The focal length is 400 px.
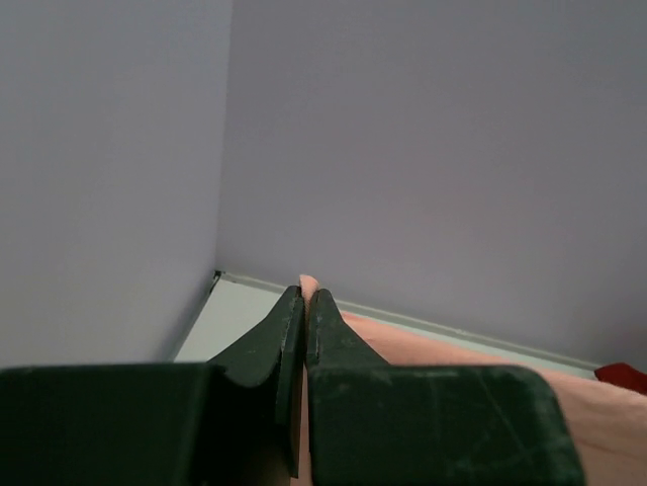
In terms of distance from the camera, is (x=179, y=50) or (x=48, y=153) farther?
(x=179, y=50)

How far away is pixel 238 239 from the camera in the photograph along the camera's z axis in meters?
0.912

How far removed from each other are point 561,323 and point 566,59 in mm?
586

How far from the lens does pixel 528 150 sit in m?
0.726

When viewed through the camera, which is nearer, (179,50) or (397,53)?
(179,50)

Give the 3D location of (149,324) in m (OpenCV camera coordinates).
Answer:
(-0.290, 0.124, 0.644)

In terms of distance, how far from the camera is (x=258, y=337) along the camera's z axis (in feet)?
0.309

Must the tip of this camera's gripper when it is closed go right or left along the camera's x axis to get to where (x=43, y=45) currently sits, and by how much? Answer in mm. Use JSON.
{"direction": "left", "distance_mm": 209}

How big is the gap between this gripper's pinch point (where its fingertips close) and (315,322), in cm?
4.6

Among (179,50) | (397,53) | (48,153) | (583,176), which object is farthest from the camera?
(583,176)

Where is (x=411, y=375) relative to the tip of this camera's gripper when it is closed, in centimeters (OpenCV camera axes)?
(1.3, -0.5, -11.6)

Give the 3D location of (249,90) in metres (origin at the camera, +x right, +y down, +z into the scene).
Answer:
(-0.143, -0.292, 0.729)

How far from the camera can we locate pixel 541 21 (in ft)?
2.016

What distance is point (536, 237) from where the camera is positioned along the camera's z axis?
0.818 meters

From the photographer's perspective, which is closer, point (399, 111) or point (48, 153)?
point (48, 153)

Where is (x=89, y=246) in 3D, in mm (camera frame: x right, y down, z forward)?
(-255, -2, 423)

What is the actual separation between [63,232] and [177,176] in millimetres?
251

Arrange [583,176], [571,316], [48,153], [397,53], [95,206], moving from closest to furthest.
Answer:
[48,153], [95,206], [397,53], [583,176], [571,316]

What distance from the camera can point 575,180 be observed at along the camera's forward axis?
2.445 feet

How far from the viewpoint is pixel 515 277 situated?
876mm

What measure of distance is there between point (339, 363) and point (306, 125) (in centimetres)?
72.2

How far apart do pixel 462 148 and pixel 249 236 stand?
0.488 m

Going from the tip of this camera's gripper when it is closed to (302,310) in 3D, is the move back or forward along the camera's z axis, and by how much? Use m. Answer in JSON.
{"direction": "back", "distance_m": 0.034}

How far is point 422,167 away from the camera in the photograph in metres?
0.769

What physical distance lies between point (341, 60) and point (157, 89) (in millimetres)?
334

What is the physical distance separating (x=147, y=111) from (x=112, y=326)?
0.918ft

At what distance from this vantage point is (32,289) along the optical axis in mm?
353
